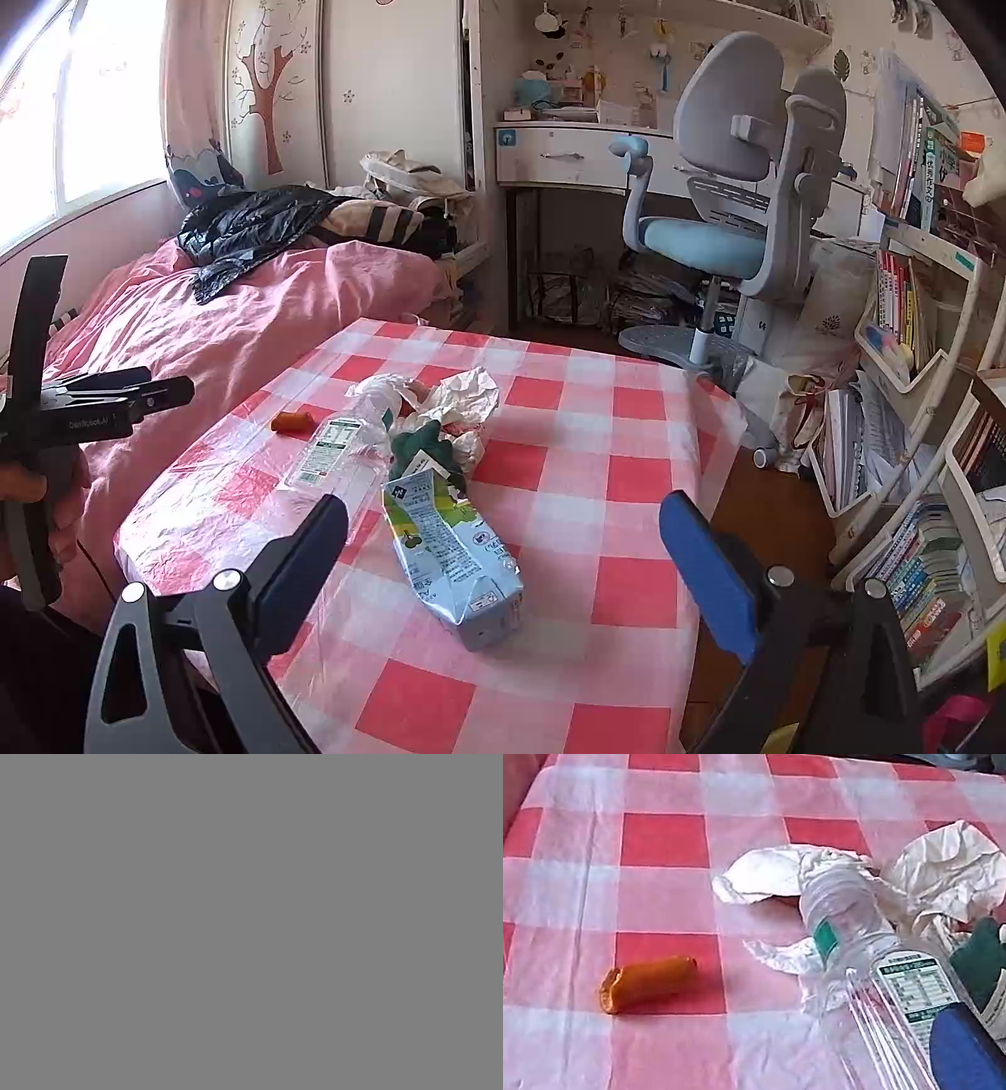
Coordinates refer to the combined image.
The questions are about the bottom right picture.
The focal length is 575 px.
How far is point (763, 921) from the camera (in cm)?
33.4
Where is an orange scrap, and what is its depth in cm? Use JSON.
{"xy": [645, 982], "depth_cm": 27.6}
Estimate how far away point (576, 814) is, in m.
0.396
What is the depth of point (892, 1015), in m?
0.219
